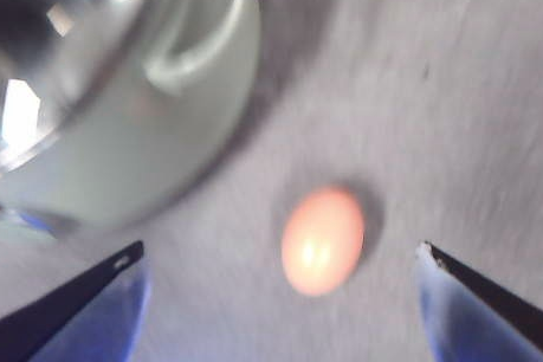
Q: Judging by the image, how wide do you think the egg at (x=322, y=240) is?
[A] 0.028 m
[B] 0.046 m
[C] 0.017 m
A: B
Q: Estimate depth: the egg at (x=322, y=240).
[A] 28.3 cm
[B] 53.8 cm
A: A
